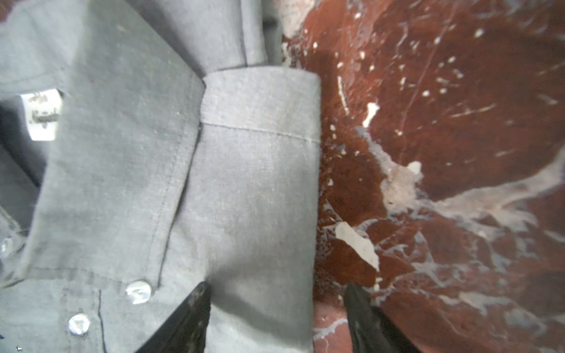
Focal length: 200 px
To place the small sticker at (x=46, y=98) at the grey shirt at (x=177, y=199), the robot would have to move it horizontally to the right in the image.
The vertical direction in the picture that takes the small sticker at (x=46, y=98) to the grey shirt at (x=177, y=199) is down.
